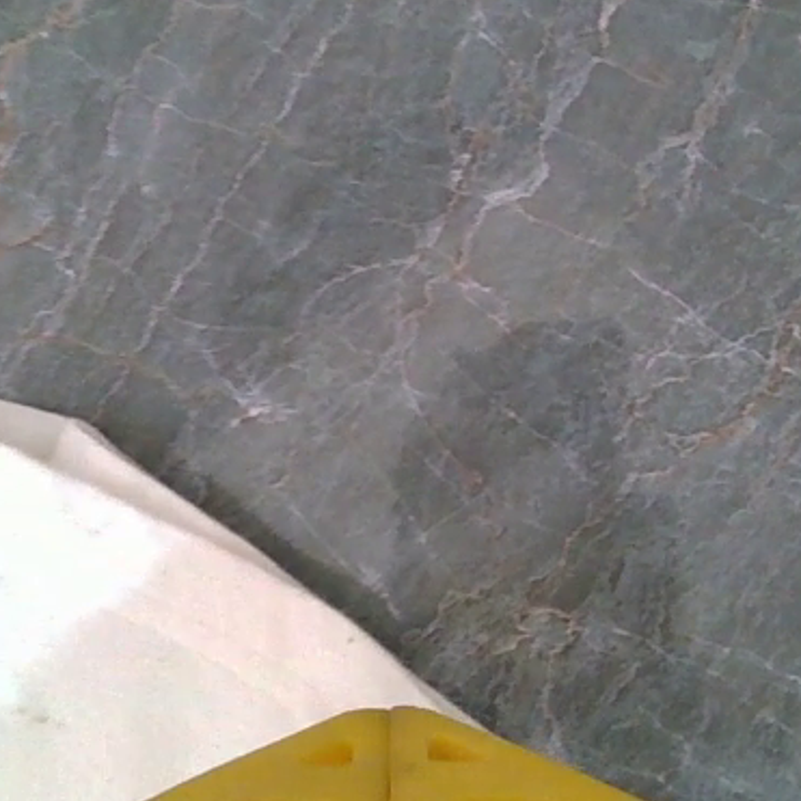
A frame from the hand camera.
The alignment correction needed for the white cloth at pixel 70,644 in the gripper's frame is 61mm left and 32mm down.
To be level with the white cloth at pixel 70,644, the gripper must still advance 55mm.
